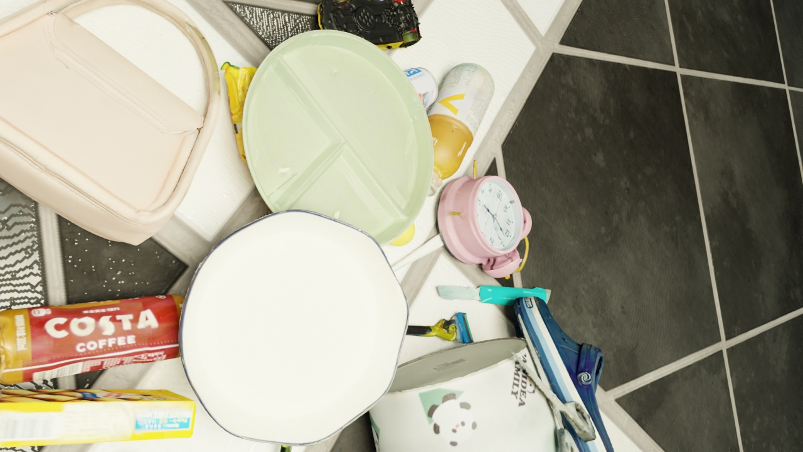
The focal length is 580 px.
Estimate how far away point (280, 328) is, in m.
0.495
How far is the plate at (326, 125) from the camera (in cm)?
59.8
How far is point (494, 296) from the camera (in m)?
0.781
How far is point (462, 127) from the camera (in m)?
0.700
